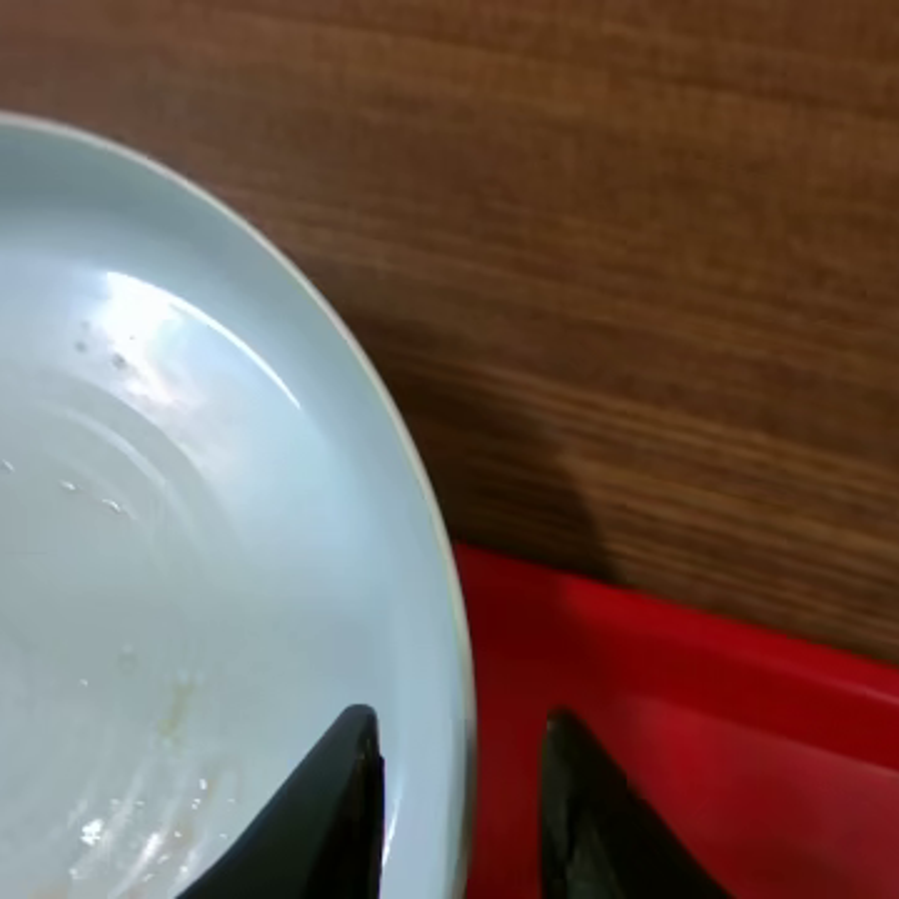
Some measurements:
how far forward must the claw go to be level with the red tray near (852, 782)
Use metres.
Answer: approximately 0.022 metres
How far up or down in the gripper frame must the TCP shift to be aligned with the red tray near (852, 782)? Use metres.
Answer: down 0.029 metres
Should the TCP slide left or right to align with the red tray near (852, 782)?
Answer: right
